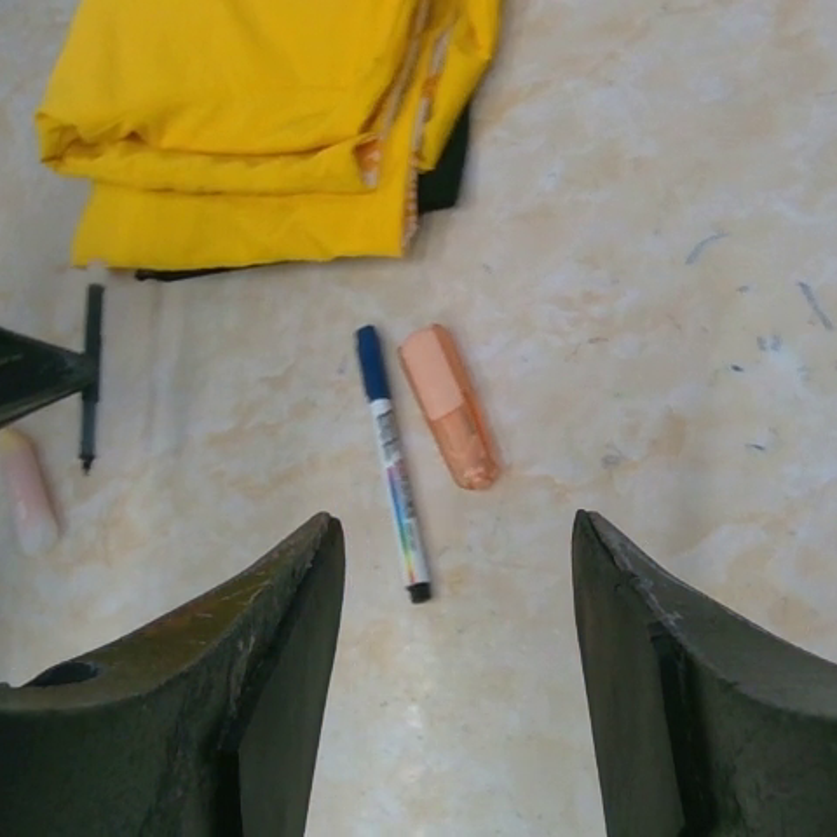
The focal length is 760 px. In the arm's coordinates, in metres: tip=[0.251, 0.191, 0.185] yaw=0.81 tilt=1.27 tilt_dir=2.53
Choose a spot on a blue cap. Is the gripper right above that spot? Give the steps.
Blue cap: at (367, 339)
Spot straight below the gripper: (657, 620)
Error right in the image ≈ -0.129 m
Error up in the image ≈ 0.142 m
Image right, in the arm's axes = (cos(yaw), sin(yaw)) = (cos(0.81), sin(0.81)) = (0.689, 0.724)
Image up, in the arm's axes = (-sin(yaw), cos(yaw)) = (-0.724, 0.689)
Move = error right × image right + error up × image up = -0.129 × (0.689, 0.724) + 0.142 × (-0.724, 0.689) = (-0.192, 0.004) m
Target = tip + move = (0.251, 0.191) + (-0.192, 0.004) = (0.059, 0.195) m
Distance to move = √((-0.192)² + 0.004²) = 0.192 m
Lined up (within 0.02 m)? 0.192 ≥ 0.02, so no
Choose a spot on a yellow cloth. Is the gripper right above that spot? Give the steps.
Yellow cloth: at (248, 117)
Spot straight below the gripper: (657, 620)
Error right in the image ≈ -0.196 m
Error up in the image ≈ 0.281 m
Image right, in the arm's axes = (cos(yaw), sin(yaw)) = (cos(0.81), sin(0.81)) = (0.689, 0.724)
Image up, in the arm's axes = (-sin(yaw), cos(yaw)) = (-0.724, 0.689)
Move = error right × image right + error up × image up = -0.196 × (0.689, 0.724) + 0.281 × (-0.724, 0.689) = (-0.338, 0.052) m
Target = tip + move = (0.251, 0.191) + (-0.338, 0.052) = (-0.087, 0.243) m
Distance to move = √((-0.338)² + 0.052²) = 0.342 m
Lined up (within 0.02 m)? 0.342 ≥ 0.02, so no
